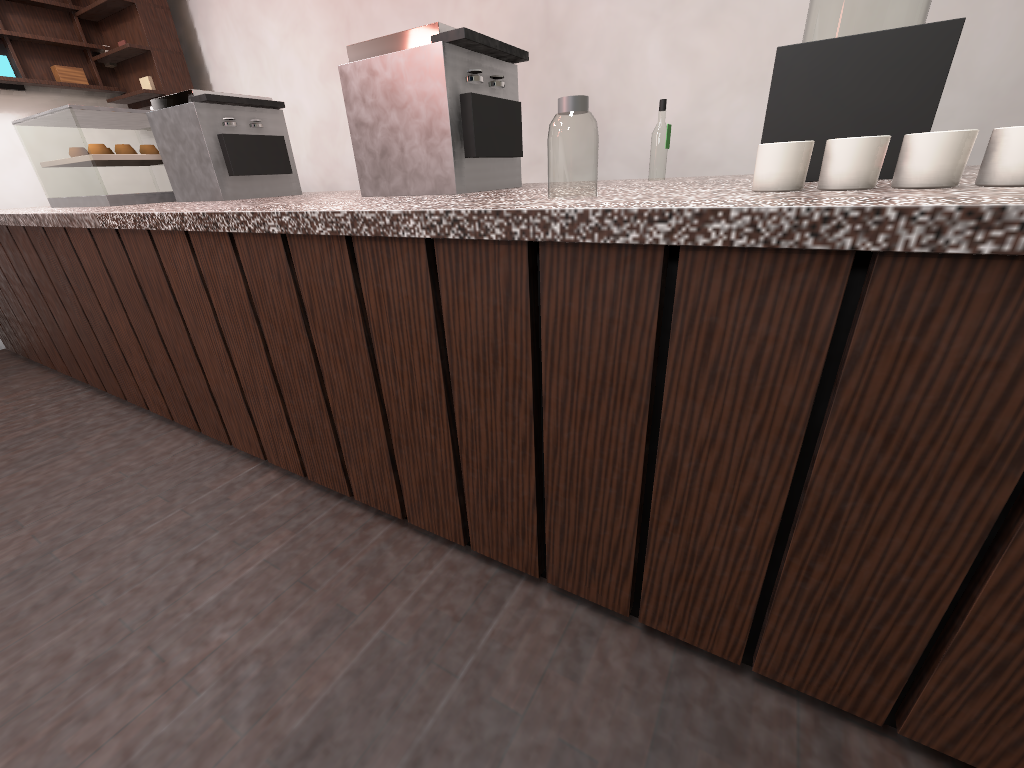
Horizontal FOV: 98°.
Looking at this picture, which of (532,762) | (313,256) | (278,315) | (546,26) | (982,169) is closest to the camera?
(982,169)

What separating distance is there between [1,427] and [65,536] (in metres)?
1.449

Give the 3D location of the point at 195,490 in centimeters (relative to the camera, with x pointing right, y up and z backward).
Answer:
(-131.3, -44.2, -183.1)

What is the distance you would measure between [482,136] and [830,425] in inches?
57.70

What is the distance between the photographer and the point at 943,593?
2.492 ft

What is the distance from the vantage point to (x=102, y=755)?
983 millimetres

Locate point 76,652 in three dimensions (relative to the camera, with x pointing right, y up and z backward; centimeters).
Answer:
(-119.2, -73.5, -120.8)

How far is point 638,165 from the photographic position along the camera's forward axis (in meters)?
2.525

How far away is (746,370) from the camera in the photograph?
0.776 meters

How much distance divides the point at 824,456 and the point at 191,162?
10.249 feet

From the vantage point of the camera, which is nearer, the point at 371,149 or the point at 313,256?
the point at 313,256

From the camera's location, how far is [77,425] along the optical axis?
240.1 cm

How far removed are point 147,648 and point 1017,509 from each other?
6.330 ft

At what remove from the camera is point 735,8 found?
2.059 m

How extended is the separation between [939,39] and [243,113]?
2903mm

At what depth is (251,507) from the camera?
1.717 metres

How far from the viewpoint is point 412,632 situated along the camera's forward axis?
121.2 cm

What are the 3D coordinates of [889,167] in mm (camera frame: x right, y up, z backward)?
(954, 547, -1115)

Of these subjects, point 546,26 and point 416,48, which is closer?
point 416,48

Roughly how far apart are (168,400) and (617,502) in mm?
2312

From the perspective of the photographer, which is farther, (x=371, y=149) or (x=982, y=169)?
(x=371, y=149)

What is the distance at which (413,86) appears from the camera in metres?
1.546

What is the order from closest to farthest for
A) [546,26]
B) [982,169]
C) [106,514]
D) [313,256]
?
[982,169] → [313,256] → [106,514] → [546,26]
